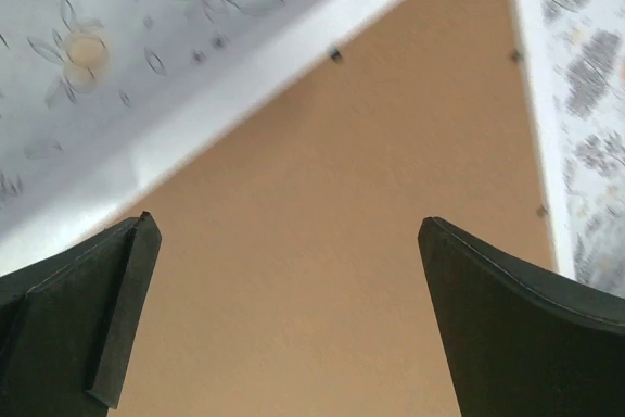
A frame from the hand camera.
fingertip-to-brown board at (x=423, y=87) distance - 11.3 cm
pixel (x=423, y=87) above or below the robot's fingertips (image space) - above
